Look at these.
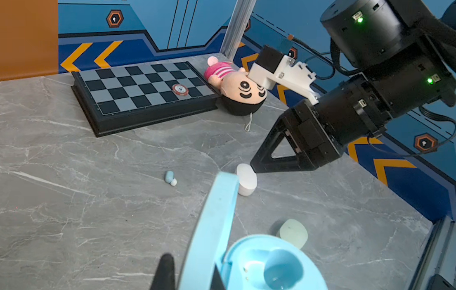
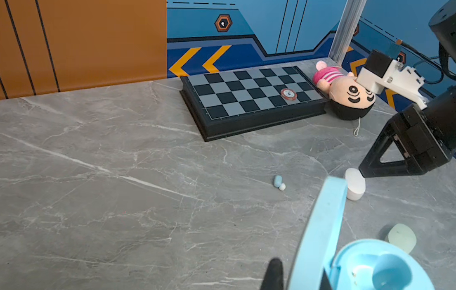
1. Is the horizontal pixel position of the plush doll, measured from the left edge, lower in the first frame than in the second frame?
yes
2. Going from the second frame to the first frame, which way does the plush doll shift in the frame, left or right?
left
